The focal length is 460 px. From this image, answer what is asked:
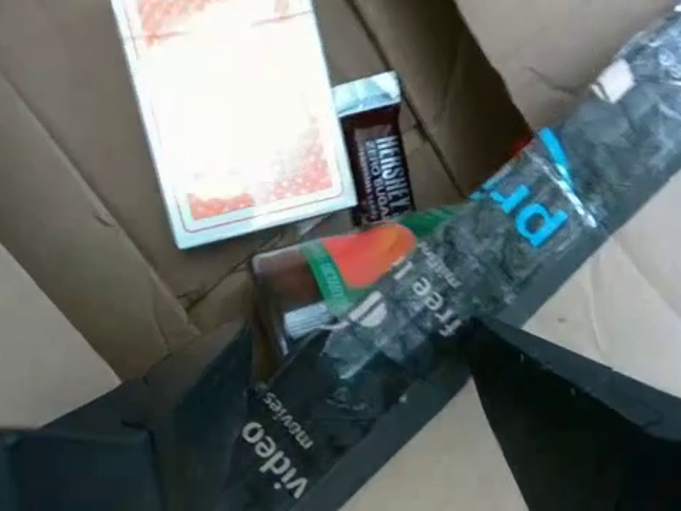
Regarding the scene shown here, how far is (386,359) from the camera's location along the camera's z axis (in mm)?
102

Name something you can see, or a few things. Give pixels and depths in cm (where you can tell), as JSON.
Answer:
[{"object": "dark chocolate bar", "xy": [379, 169]}, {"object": "printed tape strip", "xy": [546, 213], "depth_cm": 10.9}, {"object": "orange-and-white card pack", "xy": [237, 121]}, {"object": "red-and-green packet", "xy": [353, 270]}]

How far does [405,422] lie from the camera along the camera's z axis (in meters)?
0.103

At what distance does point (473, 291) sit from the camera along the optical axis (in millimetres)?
105

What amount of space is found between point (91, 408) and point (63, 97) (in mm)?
127

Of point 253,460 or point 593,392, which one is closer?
point 593,392

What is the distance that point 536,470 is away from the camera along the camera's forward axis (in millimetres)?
81

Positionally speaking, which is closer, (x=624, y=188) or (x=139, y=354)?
(x=624, y=188)

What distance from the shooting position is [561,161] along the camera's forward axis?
0.358 feet

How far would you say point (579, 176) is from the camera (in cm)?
11.0

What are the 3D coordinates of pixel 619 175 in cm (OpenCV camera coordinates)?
(6.6, -1.9, 11.0)

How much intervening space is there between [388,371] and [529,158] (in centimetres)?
5.9

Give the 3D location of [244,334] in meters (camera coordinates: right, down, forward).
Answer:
(-0.020, 0.017, 0.097)

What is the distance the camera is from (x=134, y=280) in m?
0.156

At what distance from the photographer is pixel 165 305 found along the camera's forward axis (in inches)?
6.27

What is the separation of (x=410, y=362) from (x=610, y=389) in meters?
0.042

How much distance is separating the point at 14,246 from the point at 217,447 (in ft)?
0.371

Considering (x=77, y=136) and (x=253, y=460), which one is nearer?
(x=253, y=460)
